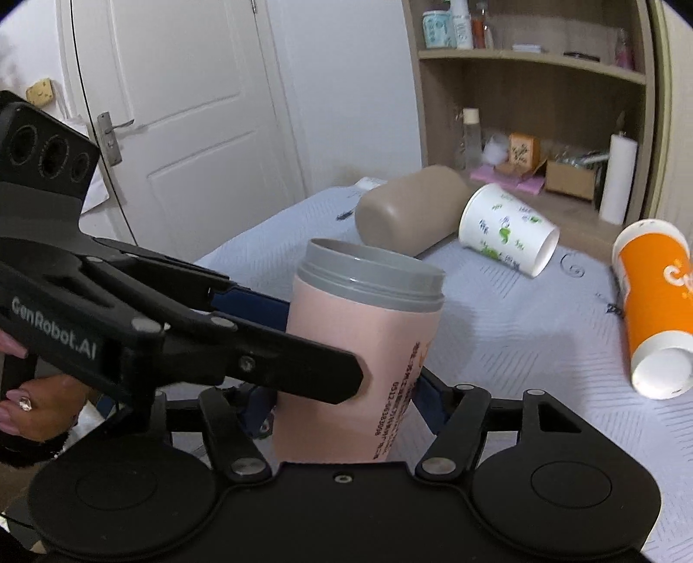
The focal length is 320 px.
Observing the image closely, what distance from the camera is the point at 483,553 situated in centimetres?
3.4

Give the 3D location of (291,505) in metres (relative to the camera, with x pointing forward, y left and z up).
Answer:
(0.047, 0.009, -0.035)

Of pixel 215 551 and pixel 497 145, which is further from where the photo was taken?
pixel 497 145

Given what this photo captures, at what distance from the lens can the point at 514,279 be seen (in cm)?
26.1

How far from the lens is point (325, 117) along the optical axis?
3.967 ft

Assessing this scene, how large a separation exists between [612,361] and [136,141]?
129.6 cm

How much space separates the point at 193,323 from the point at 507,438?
0.161 m

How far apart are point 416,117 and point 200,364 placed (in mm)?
1122

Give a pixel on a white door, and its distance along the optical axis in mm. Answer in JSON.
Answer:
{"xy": [173, 108], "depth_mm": 908}

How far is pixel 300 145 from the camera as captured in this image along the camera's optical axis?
1.378 m

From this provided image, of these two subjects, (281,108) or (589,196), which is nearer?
(589,196)

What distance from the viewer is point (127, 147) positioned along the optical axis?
84.2 centimetres

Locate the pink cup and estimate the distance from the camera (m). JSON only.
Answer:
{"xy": [364, 347], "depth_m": 0.094}

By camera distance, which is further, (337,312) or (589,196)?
(589,196)

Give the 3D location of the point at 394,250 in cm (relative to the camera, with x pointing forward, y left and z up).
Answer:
(27.6, -4.4, 4.2)

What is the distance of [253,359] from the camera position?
0.085 m

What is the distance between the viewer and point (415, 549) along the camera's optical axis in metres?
0.037

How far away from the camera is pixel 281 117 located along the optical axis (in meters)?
1.259

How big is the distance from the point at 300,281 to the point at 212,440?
0.056 m
